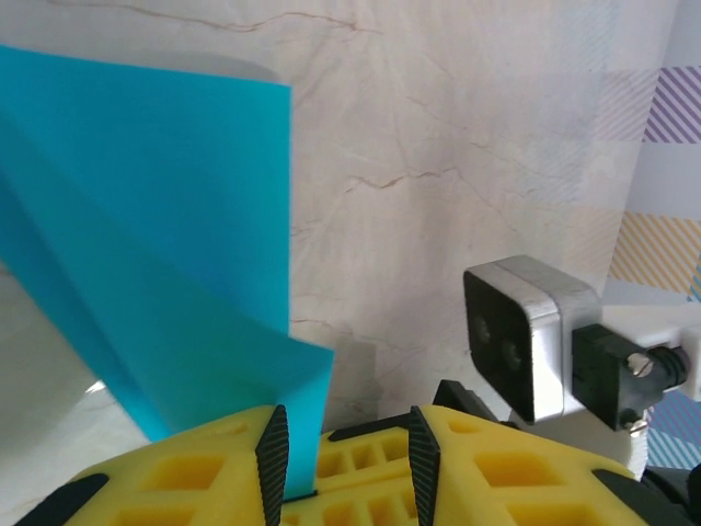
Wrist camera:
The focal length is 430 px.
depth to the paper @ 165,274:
9.6 centimeters
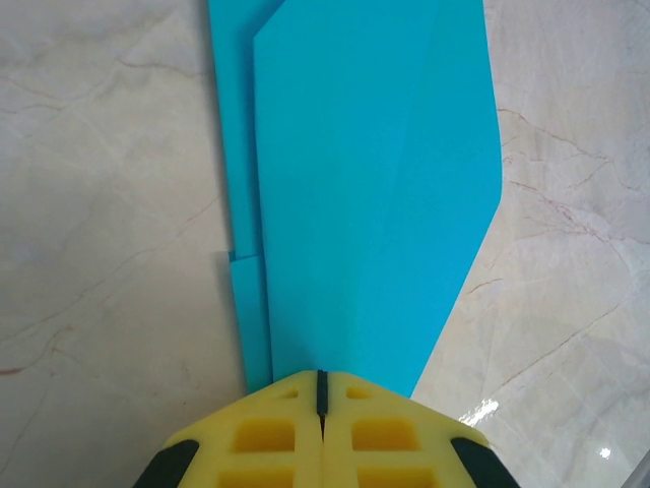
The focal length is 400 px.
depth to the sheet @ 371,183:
9.9 centimeters
